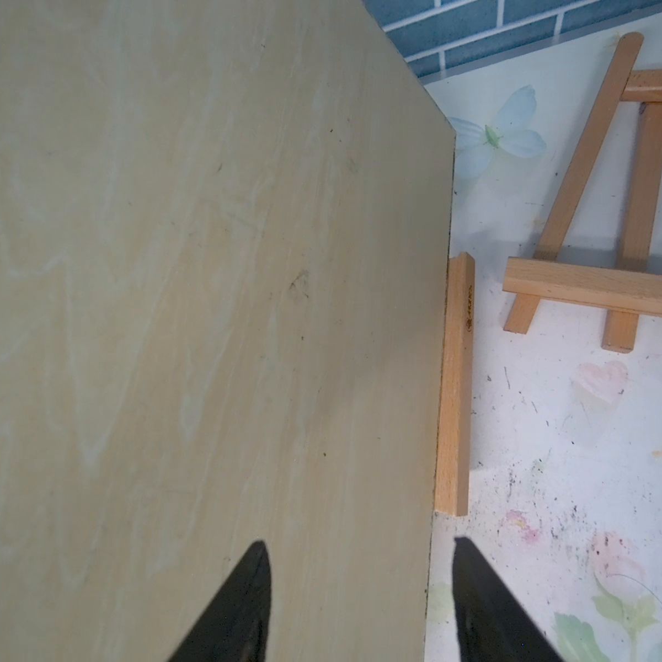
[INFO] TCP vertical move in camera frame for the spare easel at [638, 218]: up
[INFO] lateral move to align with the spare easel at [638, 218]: 25 centimetres to the right
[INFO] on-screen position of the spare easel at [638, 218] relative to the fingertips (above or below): above
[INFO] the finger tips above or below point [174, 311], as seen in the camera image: below
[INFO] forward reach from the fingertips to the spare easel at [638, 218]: 27 centimetres
